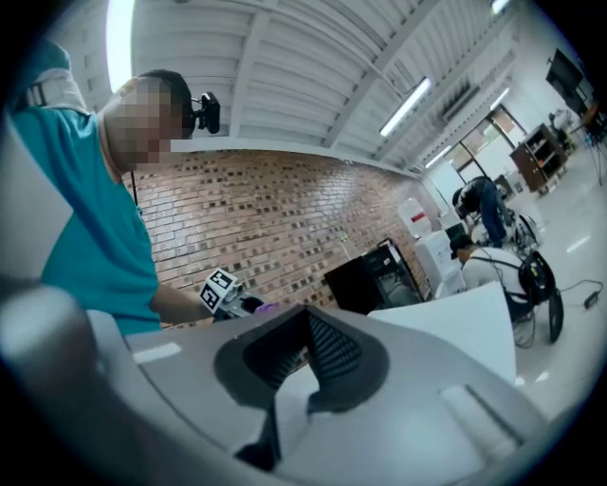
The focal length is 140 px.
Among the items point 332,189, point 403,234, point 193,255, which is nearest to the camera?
point 193,255

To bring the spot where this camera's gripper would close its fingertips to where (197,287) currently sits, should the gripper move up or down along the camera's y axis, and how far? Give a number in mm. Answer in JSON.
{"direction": "down", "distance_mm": 217}

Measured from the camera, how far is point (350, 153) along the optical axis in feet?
8.43

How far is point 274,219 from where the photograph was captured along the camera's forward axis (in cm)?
105.7

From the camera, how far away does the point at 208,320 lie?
2.008 feet

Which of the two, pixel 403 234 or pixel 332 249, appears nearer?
pixel 332 249

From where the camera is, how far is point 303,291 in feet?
2.96

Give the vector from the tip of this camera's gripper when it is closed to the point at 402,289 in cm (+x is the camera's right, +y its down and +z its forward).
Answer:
(57.2, 24.4, 59.5)

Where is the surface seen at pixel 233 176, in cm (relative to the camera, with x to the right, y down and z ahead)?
(-59.4, -52.5, 108.0)

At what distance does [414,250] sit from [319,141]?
2.13m

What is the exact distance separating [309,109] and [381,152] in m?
2.21

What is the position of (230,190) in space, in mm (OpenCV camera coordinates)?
(-570, -373, 1011)

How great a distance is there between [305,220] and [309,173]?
66.5cm

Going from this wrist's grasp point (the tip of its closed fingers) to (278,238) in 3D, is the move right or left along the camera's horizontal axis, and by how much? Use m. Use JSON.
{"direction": "left", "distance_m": 0.176}

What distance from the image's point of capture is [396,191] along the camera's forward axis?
2486 millimetres

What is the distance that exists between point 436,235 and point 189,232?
79.61 inches

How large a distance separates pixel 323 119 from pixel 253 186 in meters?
1.62

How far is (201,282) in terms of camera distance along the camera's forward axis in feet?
2.23

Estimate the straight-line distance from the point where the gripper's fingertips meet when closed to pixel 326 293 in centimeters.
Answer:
92.9

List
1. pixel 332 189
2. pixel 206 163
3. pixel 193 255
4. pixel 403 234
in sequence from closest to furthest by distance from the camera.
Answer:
pixel 193 255 < pixel 206 163 < pixel 332 189 < pixel 403 234

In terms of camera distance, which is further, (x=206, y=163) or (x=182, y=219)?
(x=206, y=163)

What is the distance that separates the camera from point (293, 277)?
916mm

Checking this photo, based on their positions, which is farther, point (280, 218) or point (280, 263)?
point (280, 218)

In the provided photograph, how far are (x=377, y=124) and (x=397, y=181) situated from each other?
137.7 centimetres

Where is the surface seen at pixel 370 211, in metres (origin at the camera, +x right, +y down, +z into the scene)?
(0.821, -0.337, 1.669)

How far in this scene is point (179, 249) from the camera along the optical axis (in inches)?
27.40

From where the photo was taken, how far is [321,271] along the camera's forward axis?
1.02m
